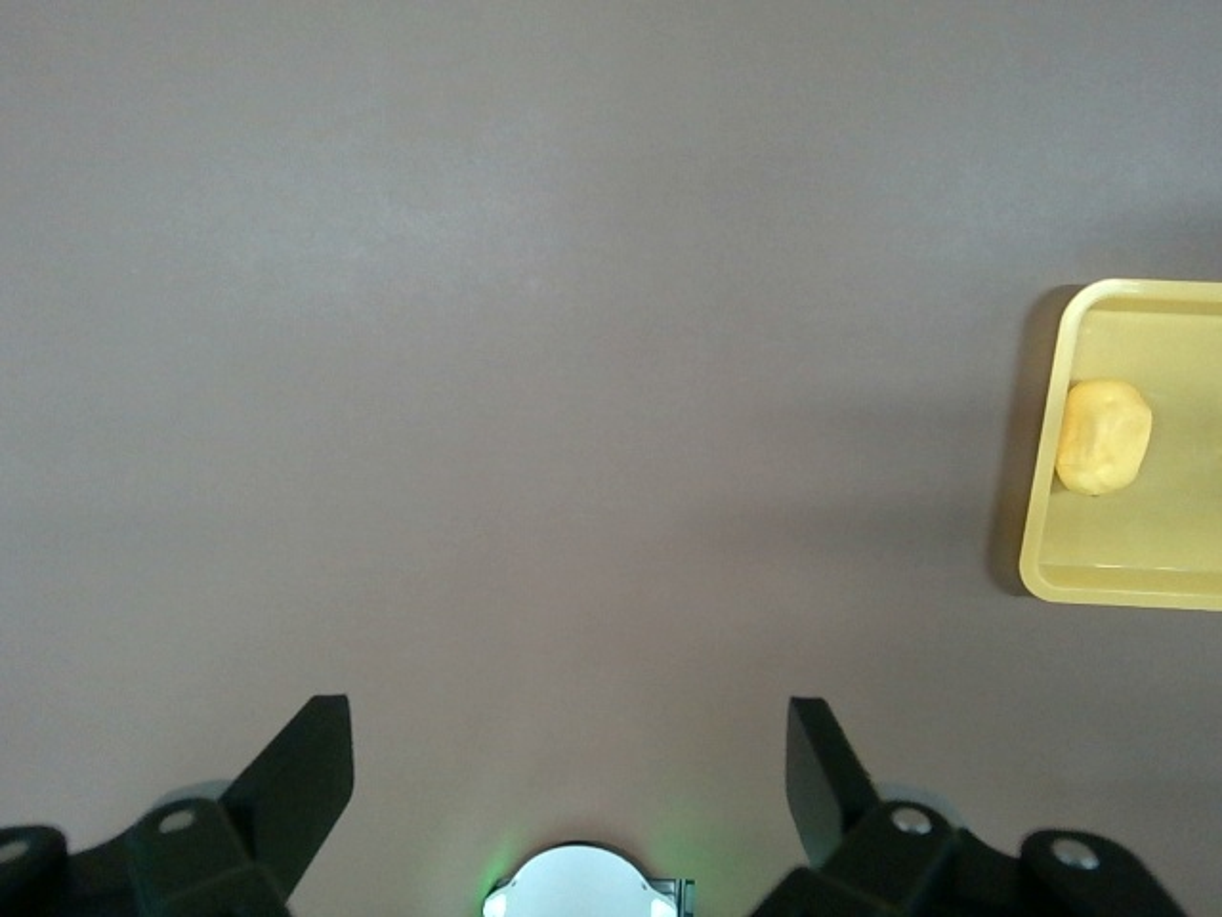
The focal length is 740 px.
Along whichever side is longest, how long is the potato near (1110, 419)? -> about 8.7 centimetres
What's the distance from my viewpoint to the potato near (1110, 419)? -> about 54.9 centimetres
